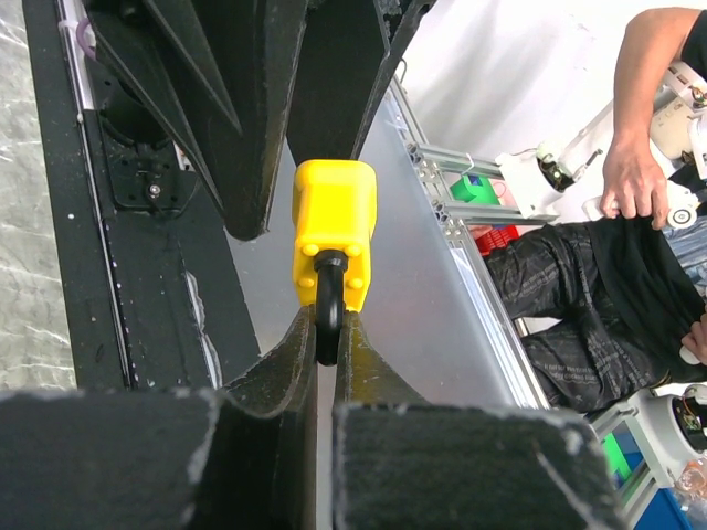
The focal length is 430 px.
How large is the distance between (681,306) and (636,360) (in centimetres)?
12.5

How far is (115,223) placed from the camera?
399 millimetres

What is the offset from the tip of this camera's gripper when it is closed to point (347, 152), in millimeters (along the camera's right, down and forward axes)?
(4, -61, 12)

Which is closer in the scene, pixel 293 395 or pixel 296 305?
pixel 293 395

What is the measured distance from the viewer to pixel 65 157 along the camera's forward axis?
406 mm

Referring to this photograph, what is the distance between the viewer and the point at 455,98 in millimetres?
1287

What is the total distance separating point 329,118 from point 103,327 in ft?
0.992

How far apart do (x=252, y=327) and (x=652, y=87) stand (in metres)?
0.724

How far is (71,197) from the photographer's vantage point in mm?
393

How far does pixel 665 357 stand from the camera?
78.0cm

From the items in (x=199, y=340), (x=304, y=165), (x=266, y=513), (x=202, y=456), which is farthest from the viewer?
(x=199, y=340)

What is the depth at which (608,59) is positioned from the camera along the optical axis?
1.354 m

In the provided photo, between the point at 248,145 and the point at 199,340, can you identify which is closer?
the point at 248,145

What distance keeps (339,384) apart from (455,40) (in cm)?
116.1

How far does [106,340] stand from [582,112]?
1.804 meters

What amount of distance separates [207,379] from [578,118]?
5.846 feet

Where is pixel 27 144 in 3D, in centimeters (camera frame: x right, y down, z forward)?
(-29.2, -11.1, 38.4)

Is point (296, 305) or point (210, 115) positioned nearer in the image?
point (210, 115)

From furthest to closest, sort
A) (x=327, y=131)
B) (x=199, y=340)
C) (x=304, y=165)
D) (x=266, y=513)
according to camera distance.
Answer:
(x=199, y=340)
(x=327, y=131)
(x=304, y=165)
(x=266, y=513)

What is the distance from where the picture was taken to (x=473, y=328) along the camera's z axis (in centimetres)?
65.5

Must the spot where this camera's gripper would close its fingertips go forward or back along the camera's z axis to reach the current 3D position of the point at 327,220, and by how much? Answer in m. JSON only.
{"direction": "back", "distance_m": 0.020}

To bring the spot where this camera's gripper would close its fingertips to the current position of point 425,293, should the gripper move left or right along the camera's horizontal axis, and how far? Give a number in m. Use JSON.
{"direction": "right", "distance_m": 0.112}

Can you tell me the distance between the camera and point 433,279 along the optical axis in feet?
2.128

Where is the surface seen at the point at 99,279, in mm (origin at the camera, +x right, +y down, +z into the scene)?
(-221, 11, 375)

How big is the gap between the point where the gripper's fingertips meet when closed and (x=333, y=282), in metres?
0.027

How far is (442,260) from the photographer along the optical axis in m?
0.686

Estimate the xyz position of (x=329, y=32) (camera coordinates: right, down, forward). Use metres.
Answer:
(-0.008, -0.082, 0.149)
